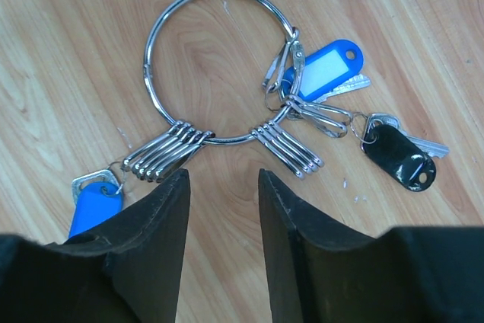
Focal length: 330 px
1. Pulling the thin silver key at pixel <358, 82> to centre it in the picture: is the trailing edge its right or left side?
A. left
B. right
B
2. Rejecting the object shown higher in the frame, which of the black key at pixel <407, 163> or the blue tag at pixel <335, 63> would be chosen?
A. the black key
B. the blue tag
A
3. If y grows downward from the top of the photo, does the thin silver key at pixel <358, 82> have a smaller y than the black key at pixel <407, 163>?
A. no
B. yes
B
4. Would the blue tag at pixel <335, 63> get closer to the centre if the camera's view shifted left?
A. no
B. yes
A
